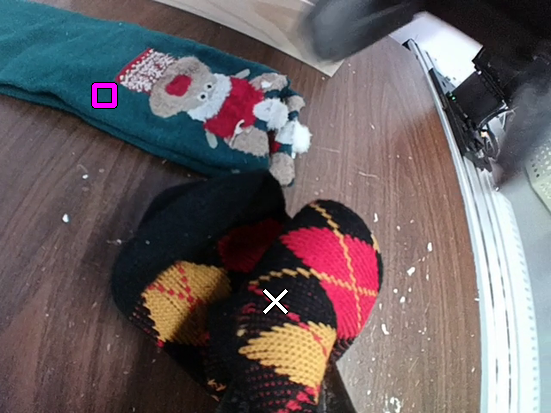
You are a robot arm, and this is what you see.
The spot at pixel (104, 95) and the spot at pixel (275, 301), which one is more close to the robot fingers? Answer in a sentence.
The hand is nearer to either the spot at pixel (104, 95) or the spot at pixel (275, 301), and that one is the spot at pixel (275, 301).

